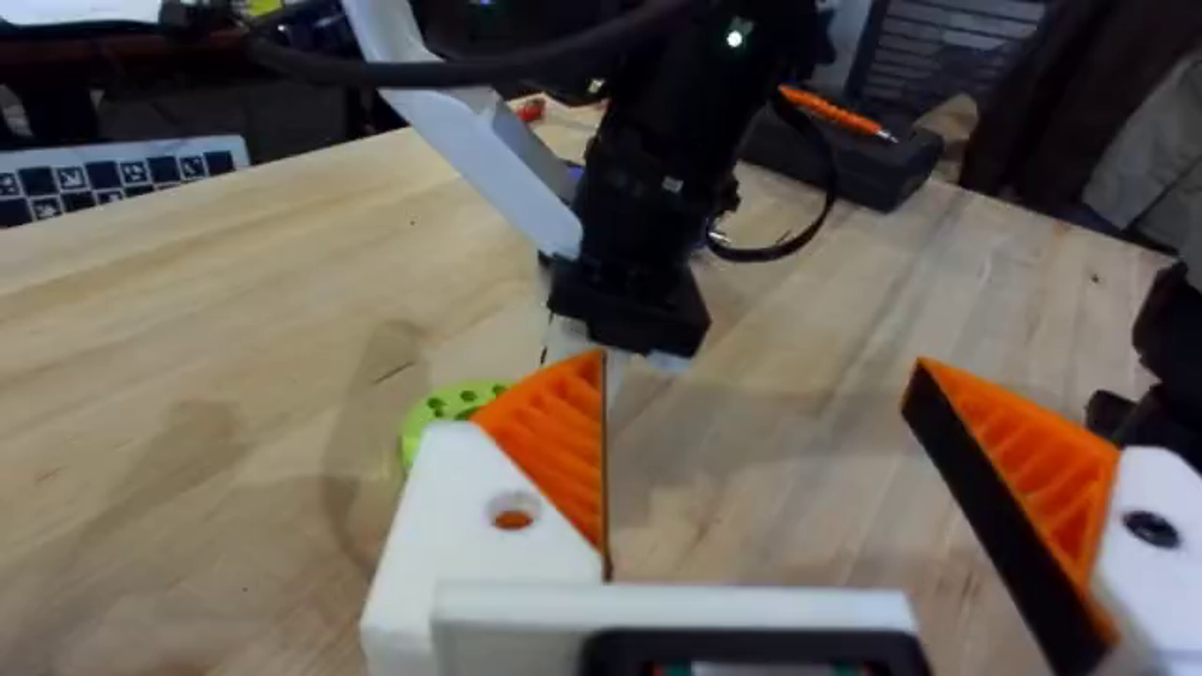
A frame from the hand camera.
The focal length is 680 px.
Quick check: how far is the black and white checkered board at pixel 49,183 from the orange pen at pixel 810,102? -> 135 cm.
